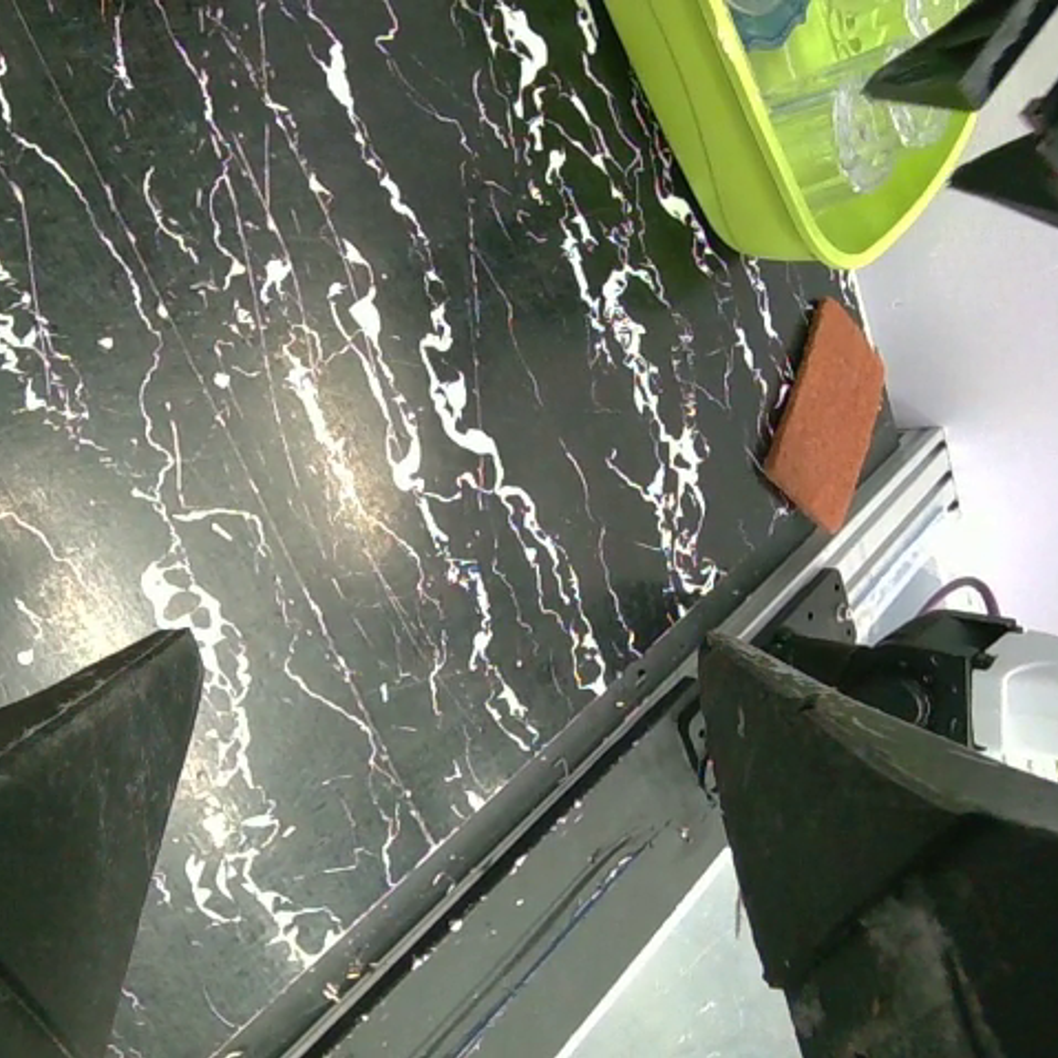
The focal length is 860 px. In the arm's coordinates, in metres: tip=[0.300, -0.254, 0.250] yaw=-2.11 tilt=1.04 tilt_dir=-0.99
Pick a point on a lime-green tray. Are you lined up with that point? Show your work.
Lime-green tray: at (683, 45)
Going straight down, the gripper lands at: (89, 590)
Gap right in the image ≈ 0.281 m
Gap up in the image ≈ 0.293 m
Image right, in the arm's axes = (cos(yaw), sin(yaw)) = (cos(-2.11), sin(-2.11)) = (-0.513, -0.858)
Image up, in the arm's axes = (-sin(yaw), cos(yaw)) = (0.858, -0.513)
Move = gap right · image right + gap up · image up = 0.281 · (-0.513, -0.858) + 0.293 · (0.858, -0.513) = (0.107, -0.391) m
Target = tip + move = (0.300, -0.254) + (0.107, -0.391) = (0.407, -0.645) m
Distance to move = √(0.107² + (-0.391)²) = 0.405 m
Lined up (within 0.02 m)? 0.405 ≥ 0.02, so no
